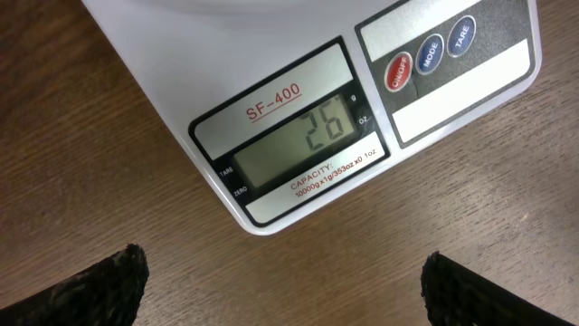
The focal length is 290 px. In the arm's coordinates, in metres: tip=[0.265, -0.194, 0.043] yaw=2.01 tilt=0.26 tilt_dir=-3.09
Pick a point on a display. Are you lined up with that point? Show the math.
Display: at (320, 128)
Spot straight below the gripper: (279, 221)
Offset right in the image ≈ 0.016 m
Offset up in the image ≈ 0.042 m
Image right, in the arm's axes = (cos(yaw), sin(yaw)) = (cos(2.01), sin(2.01)) = (-0.425, 0.905)
Image up, in the arm's axes = (-sin(yaw), cos(yaw)) = (-0.905, -0.425)
Move = offset right * image right + offset up * image up = 0.016 * (-0.425, 0.905) + 0.042 * (-0.905, -0.425) = (-0.045, -0.003) m
Target = tip + move = (0.265, -0.194) + (-0.045, -0.003) = (0.220, -0.197) m
Length of the move = sqrt((-0.045)^2 + (-0.003)^2) = 0.045 m
Lined up (within 0.02 m)? 0.045 >= 0.02, so no
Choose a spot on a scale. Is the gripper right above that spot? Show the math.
Scale: at (304, 91)
Spot straight below the gripper: (279, 221)
Offset right in the image ≈ 0.009 m
Offset up in the image ≈ 0.057 m
Image right, in the arm's axes = (cos(yaw), sin(yaw)) = (cos(2.01), sin(2.01)) = (-0.425, 0.905)
Image up, in the arm's axes = (-sin(yaw), cos(yaw)) = (-0.905, -0.425)
Move = offset right * image right + offset up * image up = 0.009 * (-0.425, 0.905) + 0.057 * (-0.905, -0.425) = (-0.055, -0.016) m
Target = tip + move = (0.265, -0.194) + (-0.055, -0.016) = (0.210, -0.210) m
Length of the move = sqrt((-0.055)^2 + (-0.016)^2) = 0.057 m
Lined up (within 0.02 m)? 0.057 >= 0.02, so no
